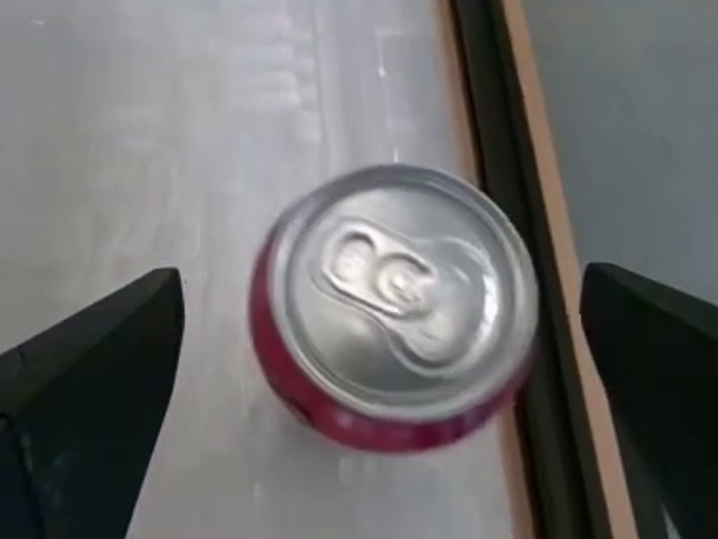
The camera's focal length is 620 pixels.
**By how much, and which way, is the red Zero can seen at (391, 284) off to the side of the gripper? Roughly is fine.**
Estimate: 5 mm to the right.

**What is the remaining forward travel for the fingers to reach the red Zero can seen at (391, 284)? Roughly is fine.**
Roughly 24 mm ahead of the tips.

